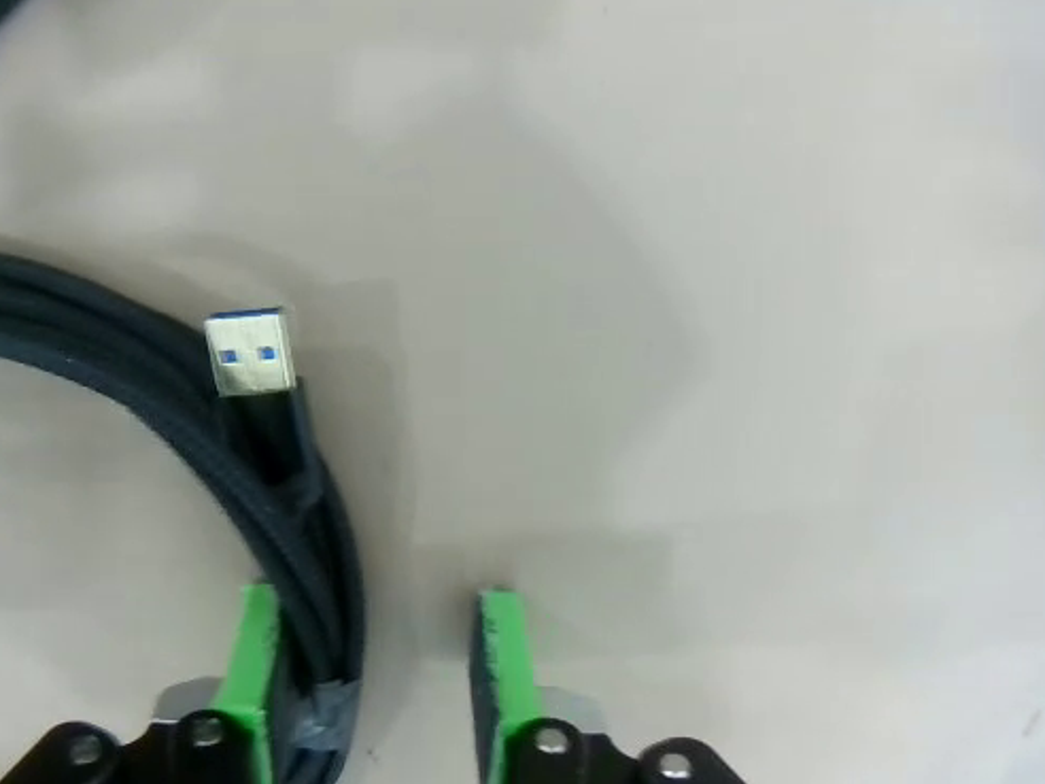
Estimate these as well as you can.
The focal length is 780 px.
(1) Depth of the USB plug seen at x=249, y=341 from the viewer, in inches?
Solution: Estimated at 4.7 in.
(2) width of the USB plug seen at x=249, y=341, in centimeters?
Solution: Somewhere near 1.3 cm.
